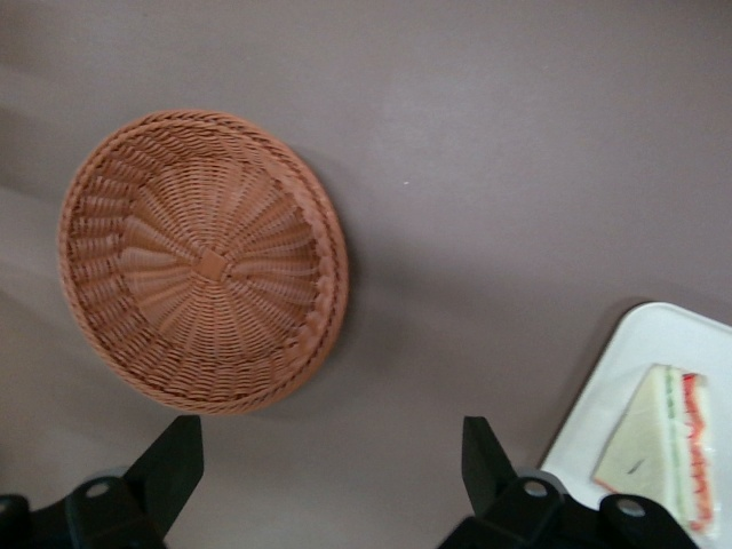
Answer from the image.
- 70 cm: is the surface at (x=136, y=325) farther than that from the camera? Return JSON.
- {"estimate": false}
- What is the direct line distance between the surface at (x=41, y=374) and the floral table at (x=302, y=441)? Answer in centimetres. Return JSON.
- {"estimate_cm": null}
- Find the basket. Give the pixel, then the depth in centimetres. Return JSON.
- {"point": [201, 257], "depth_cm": 45.9}
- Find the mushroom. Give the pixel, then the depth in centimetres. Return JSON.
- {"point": null, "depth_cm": null}
